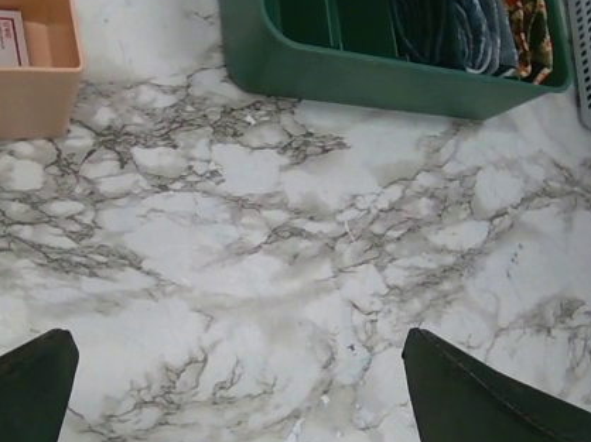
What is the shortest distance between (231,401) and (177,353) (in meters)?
0.05

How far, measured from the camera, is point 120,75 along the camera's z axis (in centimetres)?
40.0

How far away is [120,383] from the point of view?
0.34 m

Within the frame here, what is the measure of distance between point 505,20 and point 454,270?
0.713 feet

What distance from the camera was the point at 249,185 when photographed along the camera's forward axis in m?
0.43

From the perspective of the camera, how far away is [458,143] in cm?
54.7

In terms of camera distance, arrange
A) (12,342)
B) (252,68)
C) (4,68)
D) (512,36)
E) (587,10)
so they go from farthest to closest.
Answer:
(587,10) > (512,36) > (252,68) > (12,342) > (4,68)

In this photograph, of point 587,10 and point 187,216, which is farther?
point 587,10

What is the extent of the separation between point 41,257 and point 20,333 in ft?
0.16

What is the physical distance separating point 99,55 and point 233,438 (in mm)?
285

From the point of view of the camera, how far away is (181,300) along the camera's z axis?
14.87 inches

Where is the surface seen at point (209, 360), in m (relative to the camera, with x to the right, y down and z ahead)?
(-0.060, 0.097, 0.376)

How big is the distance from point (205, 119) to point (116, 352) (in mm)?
184

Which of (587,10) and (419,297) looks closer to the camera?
(419,297)

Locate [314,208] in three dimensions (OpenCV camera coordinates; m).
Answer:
(0.015, -0.009, 0.449)

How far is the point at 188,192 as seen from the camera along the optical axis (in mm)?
401

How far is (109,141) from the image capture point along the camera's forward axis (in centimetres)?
38.3

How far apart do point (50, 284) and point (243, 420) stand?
0.524ft

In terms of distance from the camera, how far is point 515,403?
93 millimetres

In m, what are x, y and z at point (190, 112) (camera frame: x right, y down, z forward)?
(-0.079, -0.081, 0.418)

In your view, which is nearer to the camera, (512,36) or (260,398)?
(260,398)

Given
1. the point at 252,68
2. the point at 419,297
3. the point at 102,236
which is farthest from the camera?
the point at 419,297

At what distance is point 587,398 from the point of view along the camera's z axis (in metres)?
0.55
